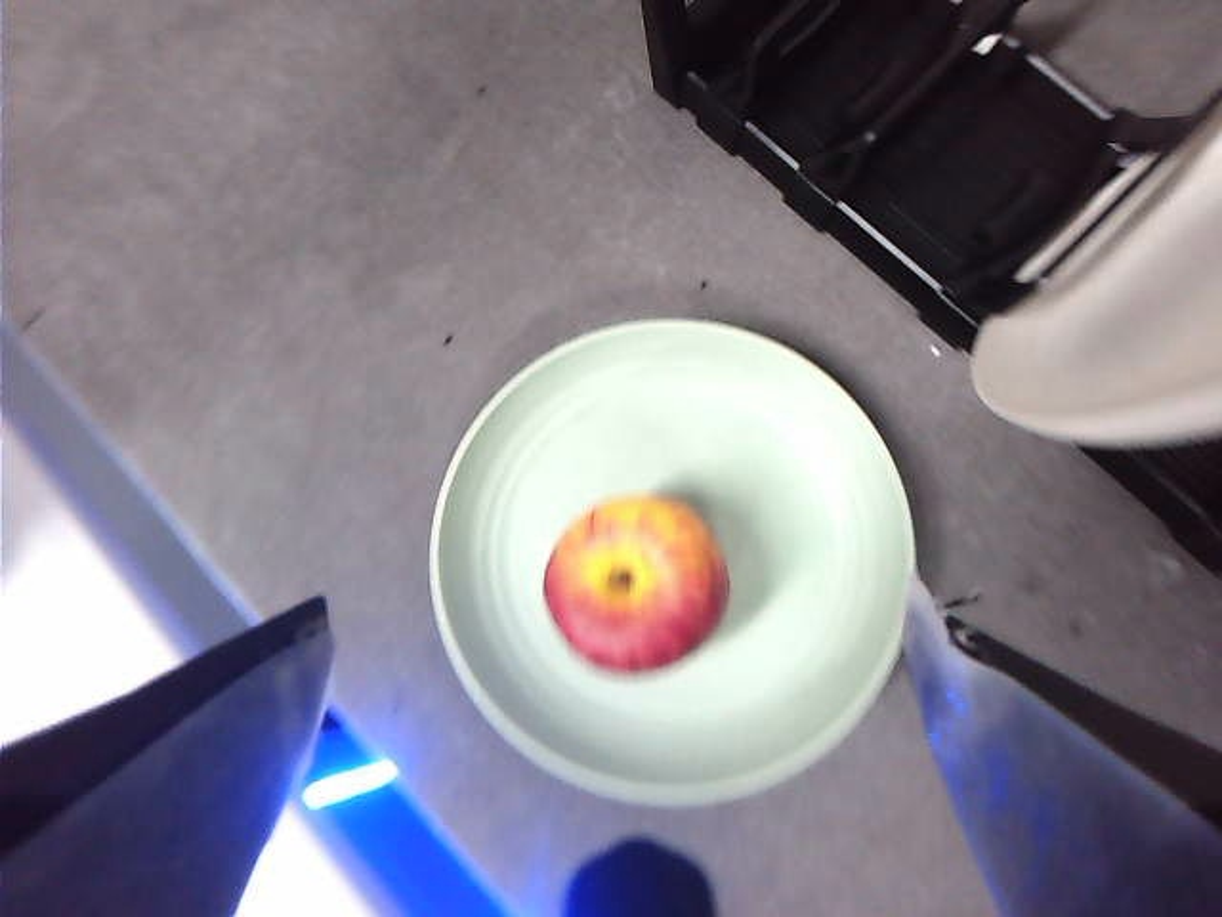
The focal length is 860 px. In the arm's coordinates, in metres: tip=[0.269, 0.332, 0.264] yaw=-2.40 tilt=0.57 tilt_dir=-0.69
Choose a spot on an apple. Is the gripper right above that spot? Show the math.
Apple: pixel (638, 585)
Where the gripper would land: (665, 625)
Offset right in the image ≈ -0.010 m
Offset up in the image ≈ 0.014 m
Image right, in the arm's axes = (cos(yaw), sin(yaw)) = (cos(-2.40), sin(-2.40)) = (-0.737, -0.675)
Image up, in the arm's axes = (-sin(yaw), cos(yaw)) = (0.675, -0.737)
Move = offset right · image right + offset up · image up = -0.010 · (-0.737, -0.675) + 0.014 · (0.675, -0.737) = (0.017, -0.004) m
New position = tip + move = (0.269, 0.332) + (0.017, -0.004) = (0.286, 0.328) m
Distance to move = √(0.017² + (-0.004)²) = 0.017 m
Lined up (within 0.02 m)? 0.017 < 0.02, so yes
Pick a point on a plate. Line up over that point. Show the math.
Plate: pixel (802, 478)
Where the gripper would land: (665, 625)
Offset right in the image ≈ 0.057 m
Offset up in the image ≈ 0.063 m
Image right, in the arm's axes = (cos(yaw), sin(yaw)) = (cos(-2.40), sin(-2.40)) = (-0.737, -0.675)
Image up, in the arm's axes = (-sin(yaw), cos(yaw)) = (0.675, -0.737)
Move = offset right · image right + offset up · image up = 0.057 · (-0.737, -0.675) + 0.063 · (0.675, -0.737) = (0.001, -0.085) m
New position = tip + move = (0.269, 0.332) + (0.001, -0.085) = (0.270, 0.247) m
Distance to move = √(0.001² + (-0.085)²) = 0.085 m
Lined up before moving (within 0.02 m)? 0.085 ≥ 0.02, so no
